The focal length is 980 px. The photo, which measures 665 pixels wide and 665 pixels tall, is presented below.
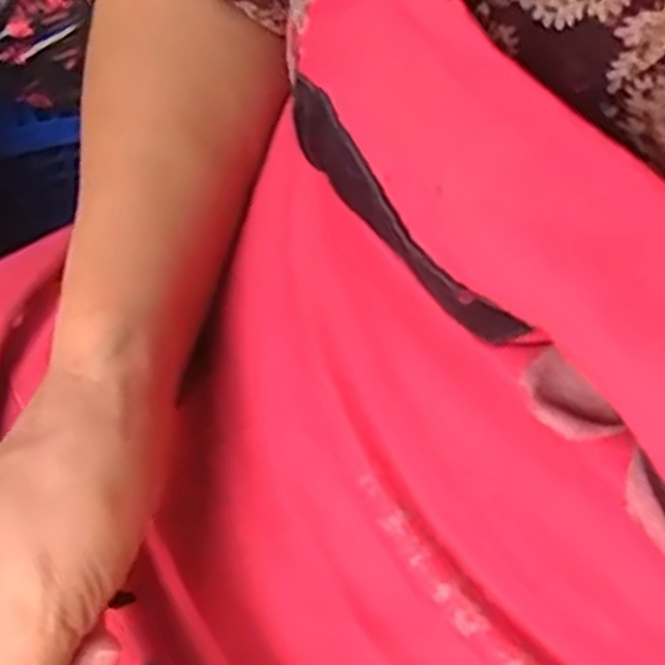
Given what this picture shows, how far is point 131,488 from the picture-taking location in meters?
0.278

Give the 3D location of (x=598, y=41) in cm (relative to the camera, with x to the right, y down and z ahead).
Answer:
(5.5, -6.1, 21.1)

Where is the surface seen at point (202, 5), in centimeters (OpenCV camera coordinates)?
(-5.1, -12.9, 37.6)

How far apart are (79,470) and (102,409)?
20 mm

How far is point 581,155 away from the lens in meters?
0.192

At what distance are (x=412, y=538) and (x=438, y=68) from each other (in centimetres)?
13.3

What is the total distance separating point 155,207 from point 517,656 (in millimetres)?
177

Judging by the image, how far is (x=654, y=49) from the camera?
209 millimetres

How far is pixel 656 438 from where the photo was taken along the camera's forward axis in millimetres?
193

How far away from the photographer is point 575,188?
19.3cm

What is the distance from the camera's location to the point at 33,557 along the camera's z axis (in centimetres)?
25.9

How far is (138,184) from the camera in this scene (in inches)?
13.39

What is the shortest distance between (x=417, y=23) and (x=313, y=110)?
0.049 metres

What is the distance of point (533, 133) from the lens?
19.7 cm

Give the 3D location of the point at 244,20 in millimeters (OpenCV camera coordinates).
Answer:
(-35, -124, 379)

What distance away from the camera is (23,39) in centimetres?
69.8

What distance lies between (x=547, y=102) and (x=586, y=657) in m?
0.150

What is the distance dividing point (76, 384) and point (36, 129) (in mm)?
536
